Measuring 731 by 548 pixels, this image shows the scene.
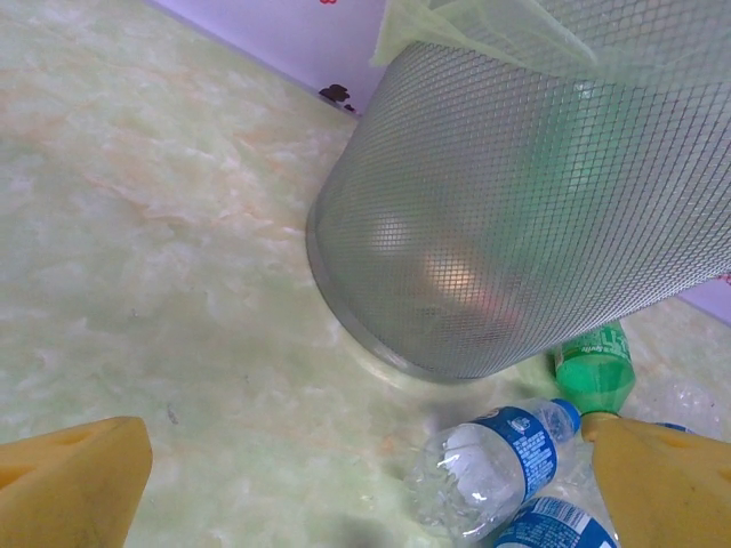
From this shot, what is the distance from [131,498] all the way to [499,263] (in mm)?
190

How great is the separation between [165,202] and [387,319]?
0.169 meters

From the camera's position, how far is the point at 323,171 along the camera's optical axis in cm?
40.3

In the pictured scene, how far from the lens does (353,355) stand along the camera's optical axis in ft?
1.024

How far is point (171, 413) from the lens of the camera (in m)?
0.235

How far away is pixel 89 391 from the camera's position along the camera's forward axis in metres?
0.221

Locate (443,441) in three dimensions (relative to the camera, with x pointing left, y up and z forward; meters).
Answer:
(-0.047, -0.102, 0.271)

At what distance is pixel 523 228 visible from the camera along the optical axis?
0.212 meters

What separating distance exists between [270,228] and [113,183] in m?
0.106

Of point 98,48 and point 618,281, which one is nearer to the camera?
point 618,281

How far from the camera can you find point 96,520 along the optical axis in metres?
0.077

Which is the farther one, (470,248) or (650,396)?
(650,396)

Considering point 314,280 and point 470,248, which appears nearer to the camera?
point 470,248

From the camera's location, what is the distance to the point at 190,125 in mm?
351

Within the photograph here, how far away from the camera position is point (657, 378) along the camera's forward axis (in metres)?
0.501

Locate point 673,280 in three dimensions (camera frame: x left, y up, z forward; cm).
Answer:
(-15.0, -0.3, 21.7)

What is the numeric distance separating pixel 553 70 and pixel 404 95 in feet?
0.283
